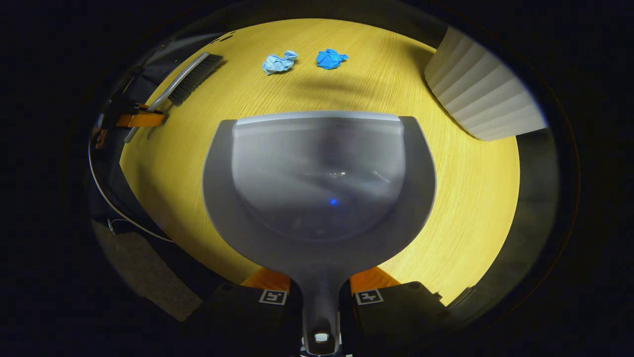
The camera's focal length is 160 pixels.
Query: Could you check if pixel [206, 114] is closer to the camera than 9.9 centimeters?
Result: nope
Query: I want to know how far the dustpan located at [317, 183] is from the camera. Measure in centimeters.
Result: Maybe 15.5 centimeters.
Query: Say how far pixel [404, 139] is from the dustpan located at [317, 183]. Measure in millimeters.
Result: I'd say 111 millimeters.
